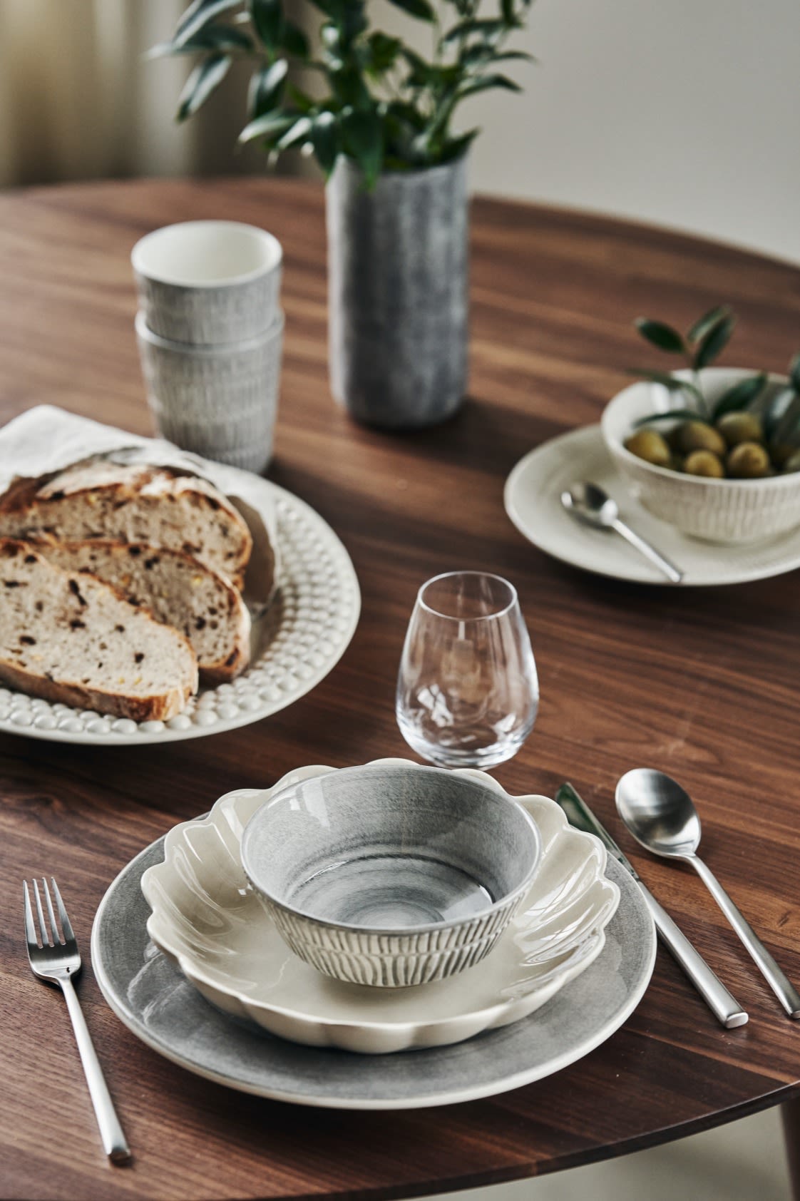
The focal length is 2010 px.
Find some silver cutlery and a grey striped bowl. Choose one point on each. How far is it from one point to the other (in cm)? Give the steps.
Silver cutlery: pixel (61, 970), depth: about 100.9 cm
Grey striped bowl: pixel (391, 870), depth: about 100.2 cm
Difference across the image: about 17.3 cm
Depth difference = 100.9 - 100.2 = 0.7 cm
Straight-line distance = sqrt(difference across the image^2 + depth difference^2) = sqrt(17.3^2 + 0.7^2) = 17.3 cm
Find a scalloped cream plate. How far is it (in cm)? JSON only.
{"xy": [354, 1011], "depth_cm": 94.6}
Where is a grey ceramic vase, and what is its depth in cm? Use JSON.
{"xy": [399, 294], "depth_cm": 152.0}
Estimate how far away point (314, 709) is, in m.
1.239
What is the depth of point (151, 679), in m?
1.208
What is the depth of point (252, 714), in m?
1.189
